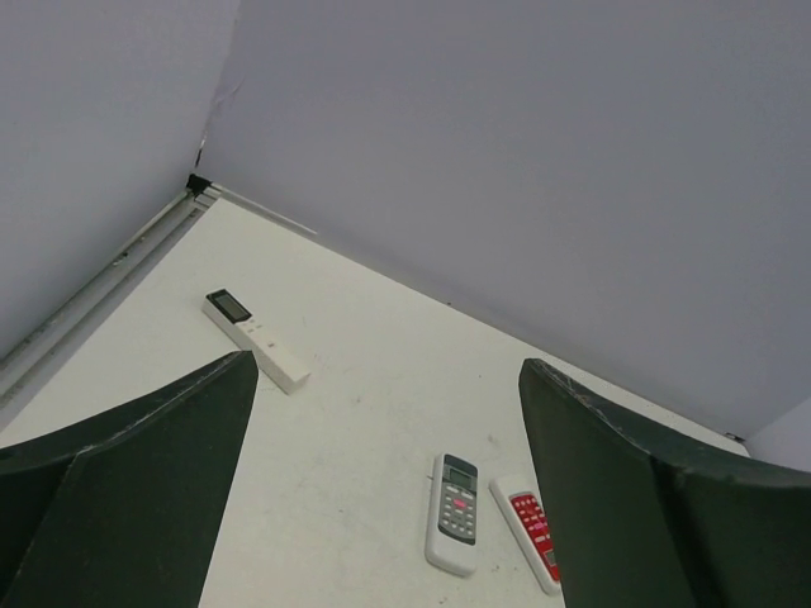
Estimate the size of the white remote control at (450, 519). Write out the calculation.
Physical size ≈ 12.6 cm
Opposite edges: (450, 571), (452, 456)
Size in pixels = √((452 - 450)² + (571 - 456)²) = 115 px
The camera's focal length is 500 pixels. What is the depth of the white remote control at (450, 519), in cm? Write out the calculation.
Depth = focal length × physical size / size in pixels = 500 × 12.6 / 115 = 54.8 cm
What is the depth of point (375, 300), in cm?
76.5
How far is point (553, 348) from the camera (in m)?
0.93
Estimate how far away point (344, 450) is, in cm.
53.9
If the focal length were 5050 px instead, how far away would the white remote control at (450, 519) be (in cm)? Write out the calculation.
Depth = focal length × physical size / size in pixels = 5050 × 12.6 / 115 = 553.3 cm
